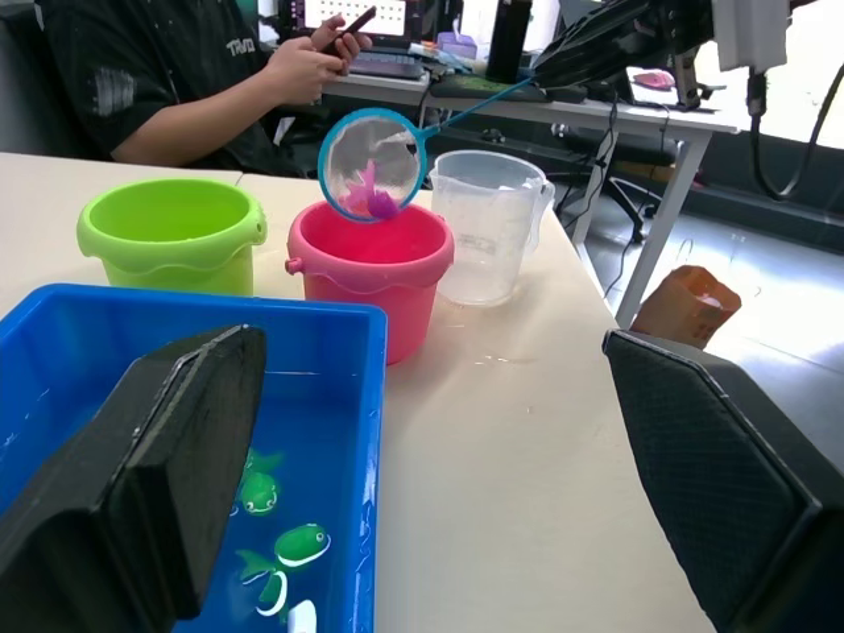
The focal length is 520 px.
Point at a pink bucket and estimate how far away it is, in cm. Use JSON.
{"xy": [383, 277], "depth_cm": 32.5}
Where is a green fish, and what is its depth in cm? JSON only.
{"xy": [300, 546], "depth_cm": 23.3}
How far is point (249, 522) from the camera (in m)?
0.241
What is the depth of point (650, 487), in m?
0.083
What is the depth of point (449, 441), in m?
0.329
